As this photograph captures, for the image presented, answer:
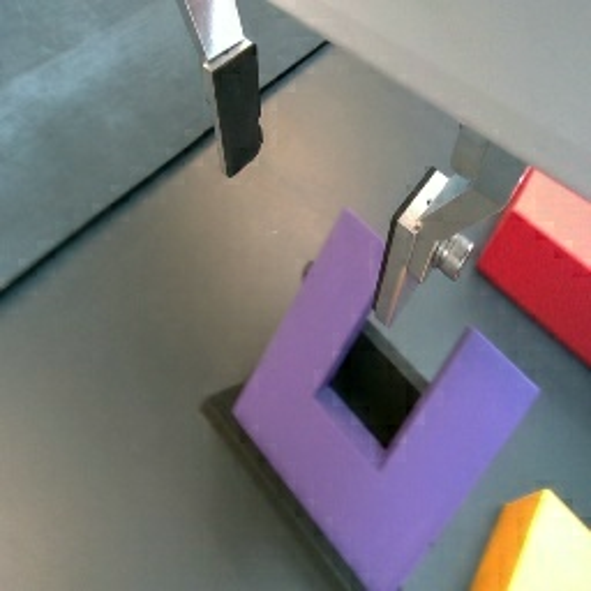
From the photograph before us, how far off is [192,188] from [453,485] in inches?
9.43

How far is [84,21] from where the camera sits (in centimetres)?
25.5

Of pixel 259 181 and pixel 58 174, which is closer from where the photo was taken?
pixel 58 174

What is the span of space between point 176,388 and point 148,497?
0.160 ft

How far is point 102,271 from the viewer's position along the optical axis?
254 mm

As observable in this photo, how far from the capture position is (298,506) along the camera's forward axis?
0.174 meters

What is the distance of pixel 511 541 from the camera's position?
18.5 cm

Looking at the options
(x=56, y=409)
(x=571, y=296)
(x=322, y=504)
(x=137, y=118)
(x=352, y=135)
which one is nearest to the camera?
(x=322, y=504)

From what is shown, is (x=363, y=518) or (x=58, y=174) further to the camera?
(x=58, y=174)

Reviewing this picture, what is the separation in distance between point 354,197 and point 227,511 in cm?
20.4

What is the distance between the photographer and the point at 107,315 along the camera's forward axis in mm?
241

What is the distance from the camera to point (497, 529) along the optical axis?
203 millimetres

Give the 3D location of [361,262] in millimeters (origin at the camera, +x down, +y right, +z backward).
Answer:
(-12, 34, -167)

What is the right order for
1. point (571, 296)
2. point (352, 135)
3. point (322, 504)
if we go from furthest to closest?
1. point (352, 135)
2. point (571, 296)
3. point (322, 504)

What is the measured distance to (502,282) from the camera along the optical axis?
0.884ft

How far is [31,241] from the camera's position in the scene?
0.790 feet

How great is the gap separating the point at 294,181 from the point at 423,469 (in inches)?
8.03

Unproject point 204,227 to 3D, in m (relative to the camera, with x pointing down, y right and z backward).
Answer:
(-0.039, -0.065, -0.277)

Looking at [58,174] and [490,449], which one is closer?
[490,449]

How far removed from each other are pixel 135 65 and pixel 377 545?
0.292 meters

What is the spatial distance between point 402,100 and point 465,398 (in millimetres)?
280

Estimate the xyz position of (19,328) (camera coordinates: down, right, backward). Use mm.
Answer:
(17, -175, -232)

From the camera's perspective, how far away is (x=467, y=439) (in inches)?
5.90
